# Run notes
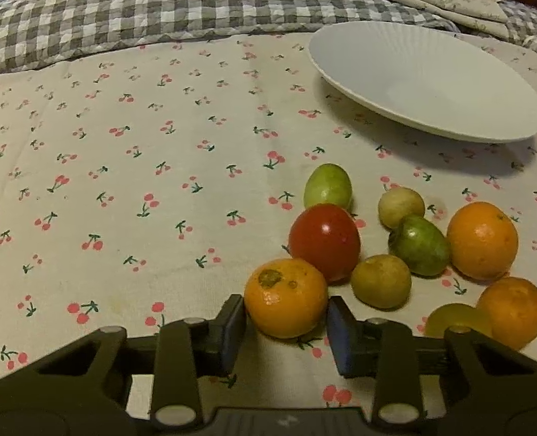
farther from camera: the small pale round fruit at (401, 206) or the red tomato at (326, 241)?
small pale round fruit

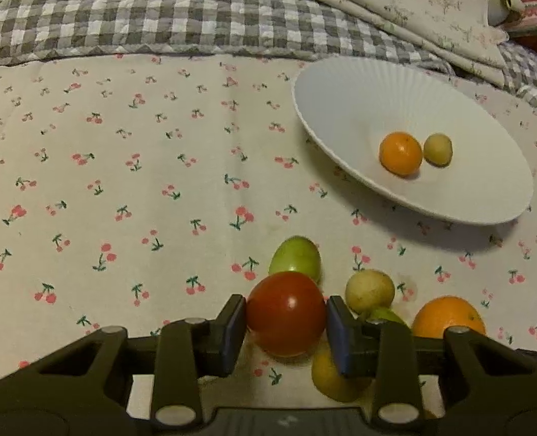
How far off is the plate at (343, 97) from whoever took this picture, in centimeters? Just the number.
31.5

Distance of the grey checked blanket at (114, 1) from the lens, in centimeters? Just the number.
34.0

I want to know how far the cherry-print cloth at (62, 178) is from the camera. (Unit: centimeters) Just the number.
23.6

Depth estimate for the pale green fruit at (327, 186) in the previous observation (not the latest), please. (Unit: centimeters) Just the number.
20.6

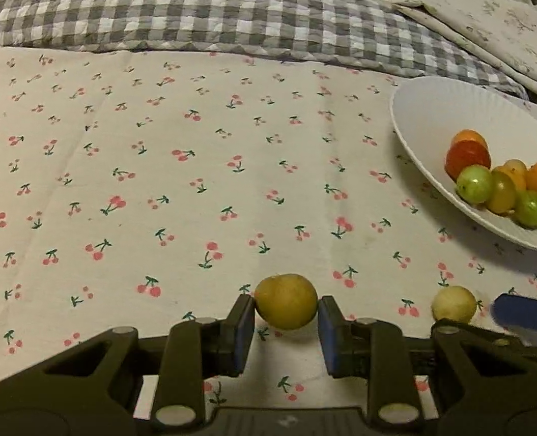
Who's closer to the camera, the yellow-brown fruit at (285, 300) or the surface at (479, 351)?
surface at (479, 351)

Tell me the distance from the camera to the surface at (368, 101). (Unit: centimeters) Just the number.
35.4

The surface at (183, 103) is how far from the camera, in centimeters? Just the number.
31.4

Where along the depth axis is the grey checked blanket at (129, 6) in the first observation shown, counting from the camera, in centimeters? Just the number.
36.9

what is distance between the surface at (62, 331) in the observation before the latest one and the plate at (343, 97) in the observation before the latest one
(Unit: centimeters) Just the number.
27.8

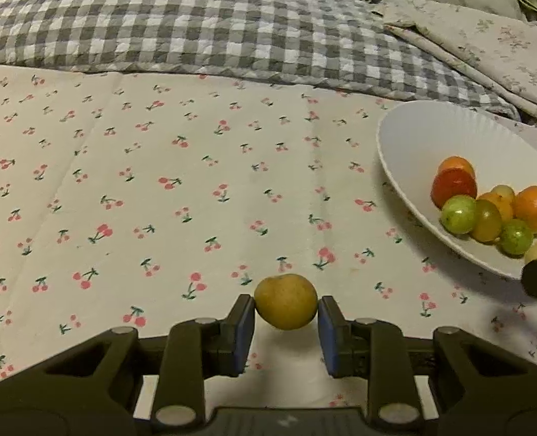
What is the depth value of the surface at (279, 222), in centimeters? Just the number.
26.5

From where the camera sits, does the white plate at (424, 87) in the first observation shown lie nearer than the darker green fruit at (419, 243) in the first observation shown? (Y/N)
N

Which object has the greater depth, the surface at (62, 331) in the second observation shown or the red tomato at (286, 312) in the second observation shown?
surface at (62, 331) in the second observation shown

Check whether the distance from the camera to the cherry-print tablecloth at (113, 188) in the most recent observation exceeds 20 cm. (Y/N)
Y

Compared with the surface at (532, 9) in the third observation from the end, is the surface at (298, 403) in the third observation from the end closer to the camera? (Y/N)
Y

